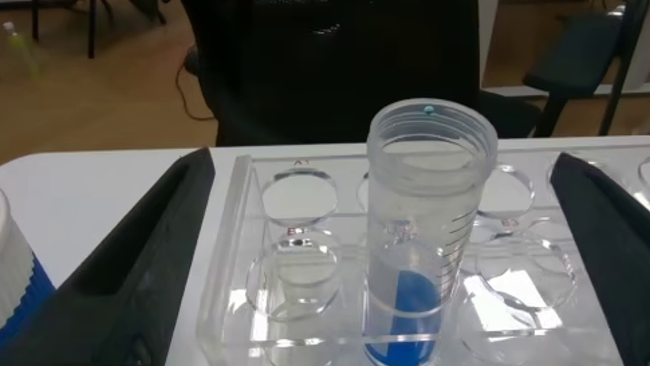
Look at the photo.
Input: Depth estimate for the spot at pixel (75,86), please. Report lengths in metres.
Output: 1.79 meters
Input: Distance of the spot at pixel (184,114) from the lens? Report lengths in metres.
Output: 1.60 meters
Input: Estimate, in the real 3D scene, the distance from the spot at pixel (314,111) to the spot at pixel (113,81). Report lengths in metres.
Output: 1.55 meters
